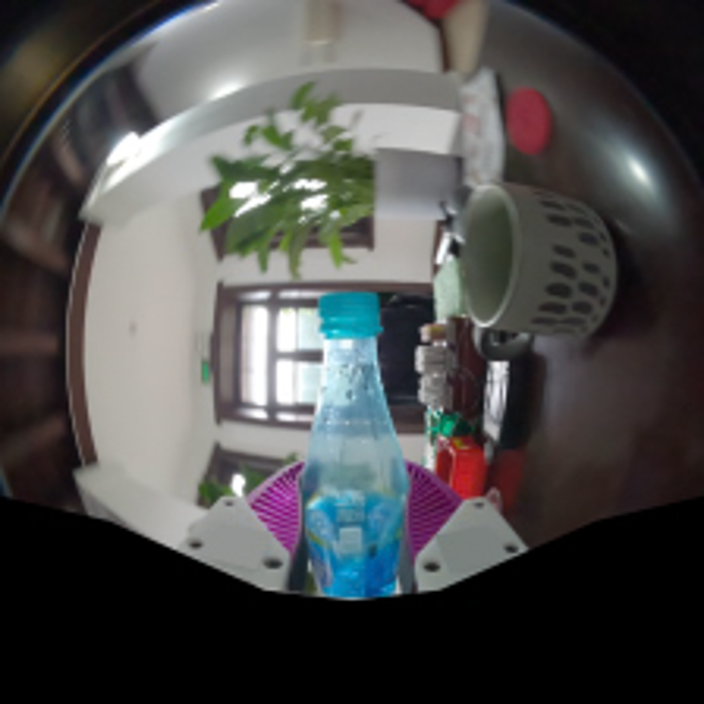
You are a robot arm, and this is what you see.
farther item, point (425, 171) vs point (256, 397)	point (256, 397)
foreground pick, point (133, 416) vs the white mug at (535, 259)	the white mug at (535, 259)
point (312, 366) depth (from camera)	3.79 m
